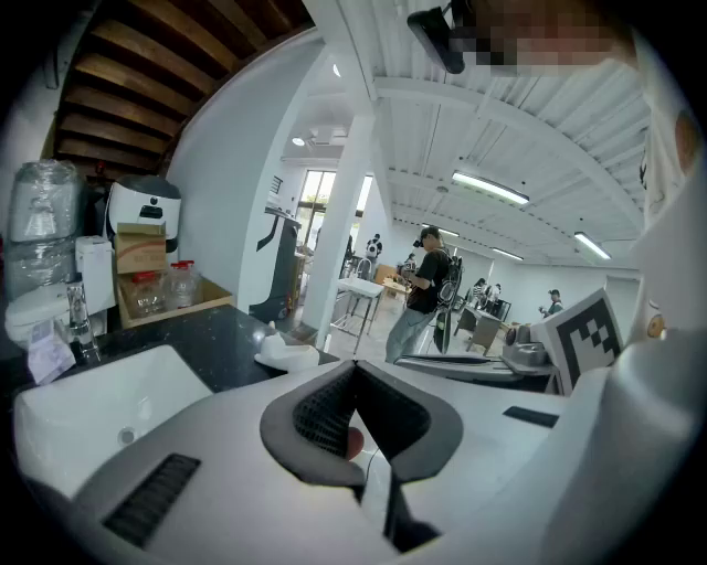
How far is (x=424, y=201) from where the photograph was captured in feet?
12.45

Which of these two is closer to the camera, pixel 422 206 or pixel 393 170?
pixel 393 170

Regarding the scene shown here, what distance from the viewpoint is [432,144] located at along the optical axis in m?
1.82

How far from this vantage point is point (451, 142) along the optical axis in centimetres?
165.6

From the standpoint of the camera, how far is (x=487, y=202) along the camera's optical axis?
8.363 ft

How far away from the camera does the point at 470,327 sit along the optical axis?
3.08 metres

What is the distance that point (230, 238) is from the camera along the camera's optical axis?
829 millimetres

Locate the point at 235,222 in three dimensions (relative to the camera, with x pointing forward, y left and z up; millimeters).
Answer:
(807, 673, 338)

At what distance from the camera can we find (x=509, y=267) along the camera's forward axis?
3.96 metres

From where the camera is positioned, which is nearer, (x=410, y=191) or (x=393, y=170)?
(x=393, y=170)

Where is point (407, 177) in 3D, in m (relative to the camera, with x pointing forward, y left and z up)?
(2.913, -1.048, 2.072)

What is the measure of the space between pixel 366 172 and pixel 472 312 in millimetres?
3239

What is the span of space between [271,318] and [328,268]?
73.6 cm

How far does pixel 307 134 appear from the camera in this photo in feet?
12.58

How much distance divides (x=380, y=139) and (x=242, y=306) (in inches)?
104.97

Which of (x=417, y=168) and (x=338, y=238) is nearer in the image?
(x=338, y=238)

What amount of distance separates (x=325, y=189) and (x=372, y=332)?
14.385 feet

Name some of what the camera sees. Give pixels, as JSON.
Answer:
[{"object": "water jug", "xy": [45, 221]}, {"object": "white appliance", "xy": [144, 215]}]
